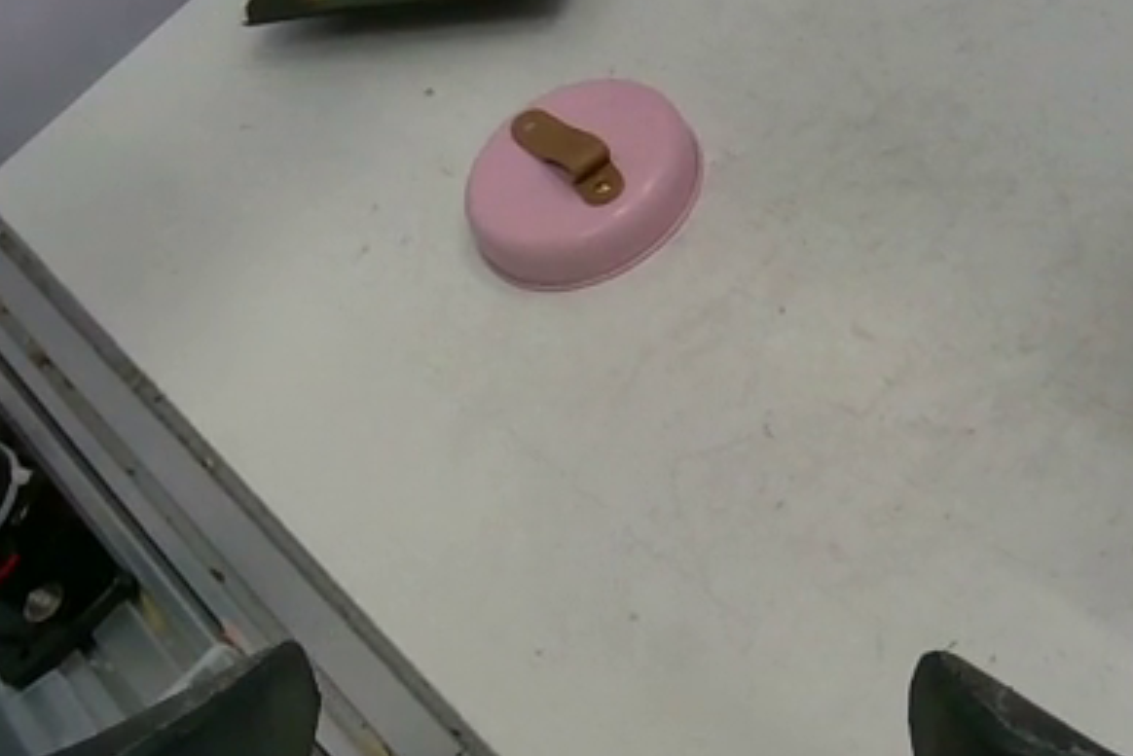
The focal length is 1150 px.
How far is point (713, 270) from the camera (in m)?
0.480
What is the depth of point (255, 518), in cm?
50.8
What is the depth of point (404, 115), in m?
0.601
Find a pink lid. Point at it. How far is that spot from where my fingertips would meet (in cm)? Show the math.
Where the fingertips would meet: pixel (609, 675), depth ≈ 14.9 cm
Pink lid: pixel (562, 223), depth ≈ 48.9 cm
Forward = object depth - fingertip depth = 48.9 - 14.9 = 34.0 cm
Right of the fingertips ≈ -3.5 cm
Down from the fingertips ≈ -15.6 cm
Distance = √(forward² + right² + down²) = √(34.0² + (-3.5)² + (-15.6)²) = 37.6 cm
